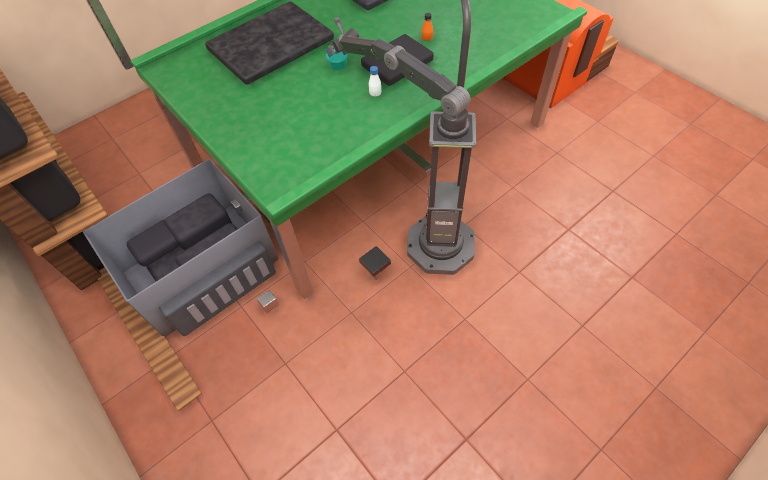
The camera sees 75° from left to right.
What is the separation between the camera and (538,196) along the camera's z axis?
3.02m

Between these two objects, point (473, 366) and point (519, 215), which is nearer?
point (473, 366)

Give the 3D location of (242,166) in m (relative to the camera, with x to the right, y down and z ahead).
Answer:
(-0.610, -0.317, 2.170)

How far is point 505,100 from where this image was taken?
349.4 cm

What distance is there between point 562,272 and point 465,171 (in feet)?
3.09

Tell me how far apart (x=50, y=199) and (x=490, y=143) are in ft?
8.13

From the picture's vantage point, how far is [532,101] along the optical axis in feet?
11.41

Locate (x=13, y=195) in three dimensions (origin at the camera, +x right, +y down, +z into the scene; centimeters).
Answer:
(-161.1, -19.4, 218.8)

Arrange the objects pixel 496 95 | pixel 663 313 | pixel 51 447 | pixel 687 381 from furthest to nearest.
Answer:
pixel 496 95
pixel 663 313
pixel 687 381
pixel 51 447

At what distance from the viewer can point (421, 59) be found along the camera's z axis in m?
2.45

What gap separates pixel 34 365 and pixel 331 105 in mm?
1652

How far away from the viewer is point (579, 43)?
3.09 m

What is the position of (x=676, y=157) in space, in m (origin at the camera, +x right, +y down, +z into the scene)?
(1.832, -0.517, 3.151)

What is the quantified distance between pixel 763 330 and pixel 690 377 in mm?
493

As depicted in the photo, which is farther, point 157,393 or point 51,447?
point 157,393

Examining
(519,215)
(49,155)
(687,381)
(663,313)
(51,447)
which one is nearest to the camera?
(51,447)

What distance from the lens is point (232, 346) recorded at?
2.57 metres

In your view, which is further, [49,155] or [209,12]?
[209,12]

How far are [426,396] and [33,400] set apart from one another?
1579 mm

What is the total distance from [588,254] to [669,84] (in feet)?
5.34

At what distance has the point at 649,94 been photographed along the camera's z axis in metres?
3.47

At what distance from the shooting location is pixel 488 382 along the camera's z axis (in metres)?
2.42

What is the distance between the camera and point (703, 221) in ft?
9.45
